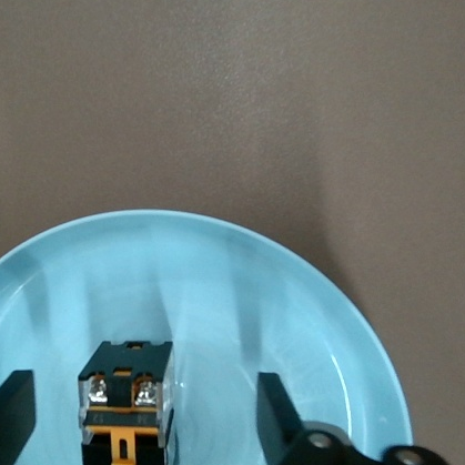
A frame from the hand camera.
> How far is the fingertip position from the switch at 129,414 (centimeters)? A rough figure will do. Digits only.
2
